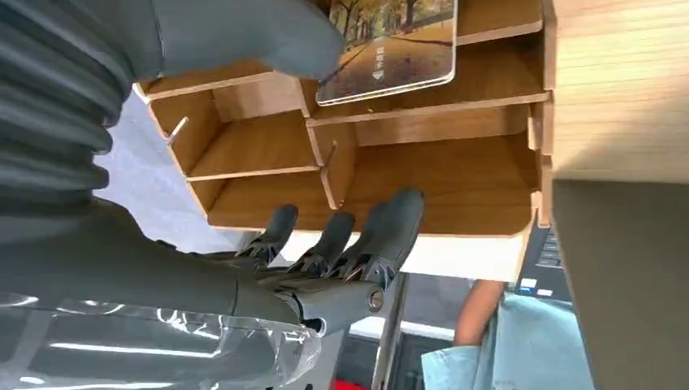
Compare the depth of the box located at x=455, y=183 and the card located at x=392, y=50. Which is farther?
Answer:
box
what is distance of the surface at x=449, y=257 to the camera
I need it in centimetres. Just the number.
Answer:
48.8
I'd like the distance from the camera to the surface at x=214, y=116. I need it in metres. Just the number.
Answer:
0.251
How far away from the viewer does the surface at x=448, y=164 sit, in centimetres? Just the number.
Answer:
19.1
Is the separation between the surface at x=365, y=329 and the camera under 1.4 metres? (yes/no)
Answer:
No.
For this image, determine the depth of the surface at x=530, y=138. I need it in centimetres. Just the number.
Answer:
17.9
